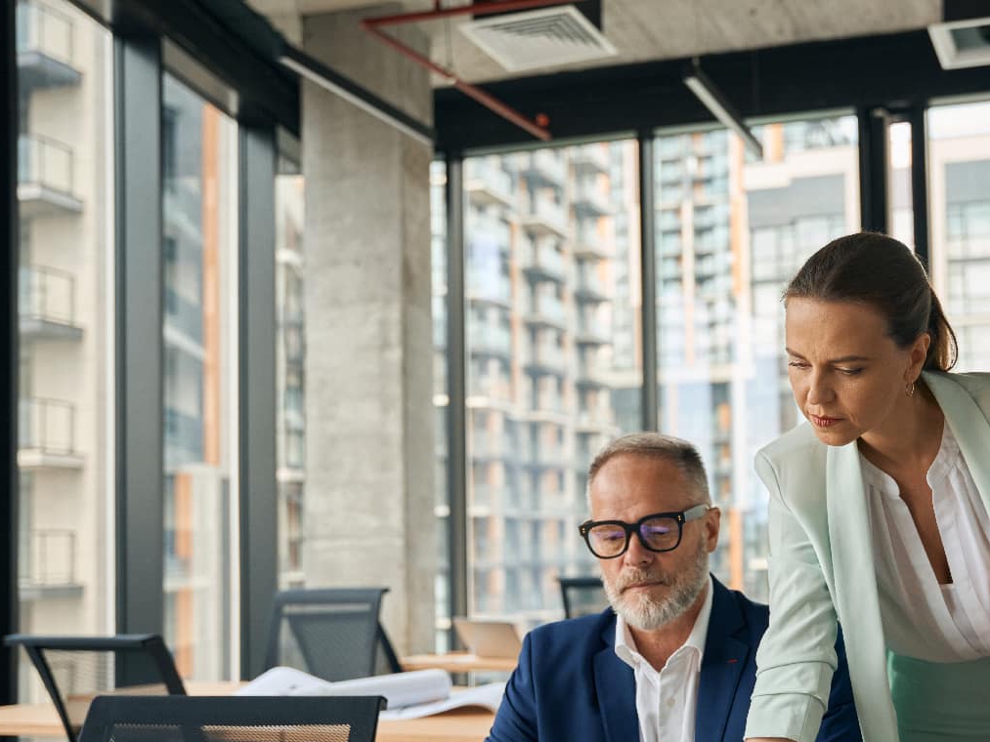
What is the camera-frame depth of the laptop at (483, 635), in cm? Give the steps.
Edge pixels: (456, 633), (521, 637)
Actual size across the view ≈ 25.5 cm
Size in pixels = √((521 - 456)² + (637 - 633)²) = 65 px
Focal length ≈ 1270 px
Depth = focal length × actual size / size in pixels = 1270 × 25.5 / 65 = 498.2 cm
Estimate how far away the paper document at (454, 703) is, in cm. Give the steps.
Edge pixels: (382, 712), (501, 701)
Actual size across the view ≈ 31.6 cm
Size in pixels = √((501 - 382)² + (712 - 701)²) = 120 px
Depth = focal length × actual size / size in pixels = 1270 × 31.6 / 120 = 334.4 cm
